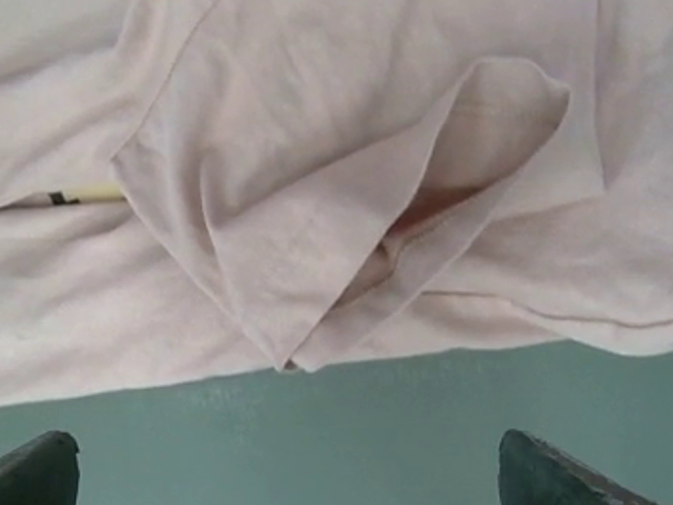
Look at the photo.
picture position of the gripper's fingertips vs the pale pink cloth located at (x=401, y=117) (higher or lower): Lower.
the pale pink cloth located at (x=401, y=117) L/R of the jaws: Right.
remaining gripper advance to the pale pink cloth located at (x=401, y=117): 15 centimetres.
